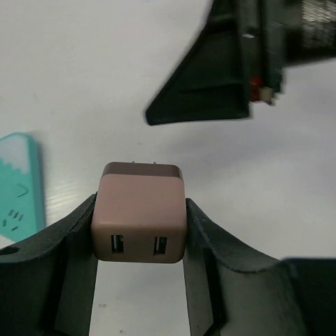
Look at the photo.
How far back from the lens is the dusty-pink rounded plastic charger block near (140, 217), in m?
0.112 meters.
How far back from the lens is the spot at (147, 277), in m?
0.366 meters.
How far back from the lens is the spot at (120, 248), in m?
0.117 meters.
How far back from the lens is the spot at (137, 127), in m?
0.407 meters.
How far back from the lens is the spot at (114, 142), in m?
0.394 meters.
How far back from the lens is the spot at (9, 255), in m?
0.067 meters.
